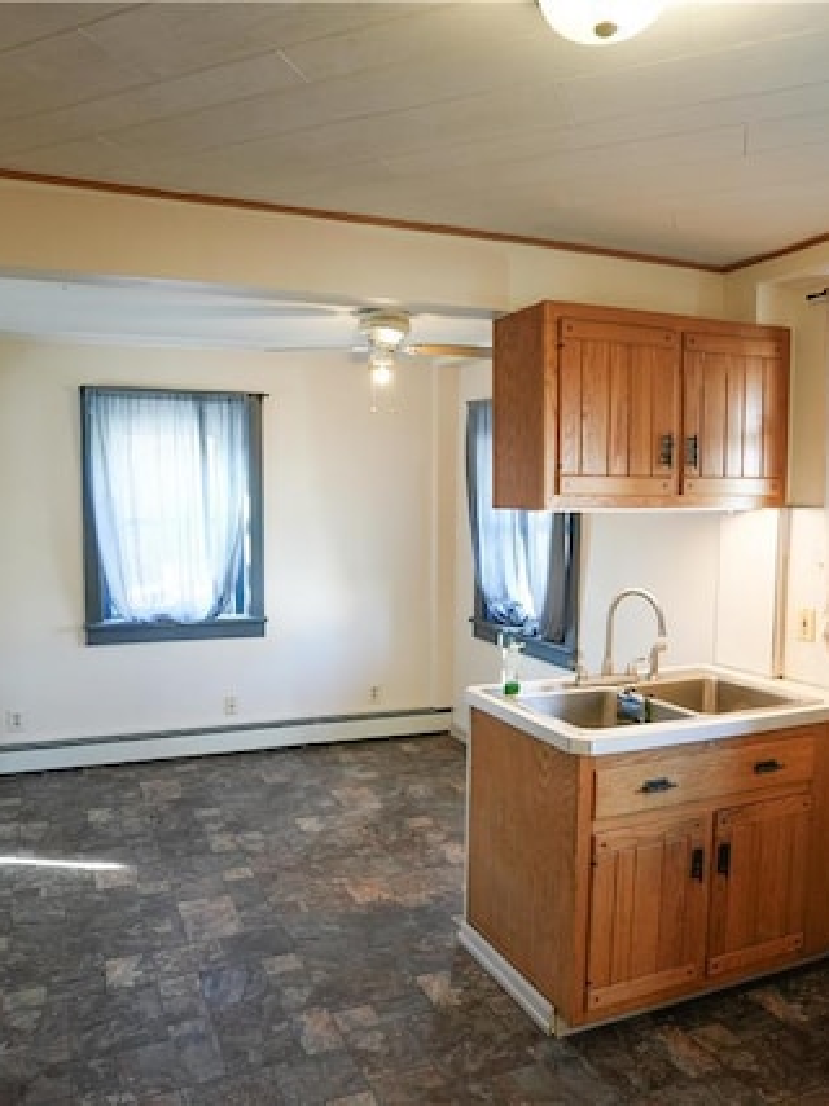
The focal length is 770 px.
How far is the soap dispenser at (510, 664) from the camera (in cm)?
277.5
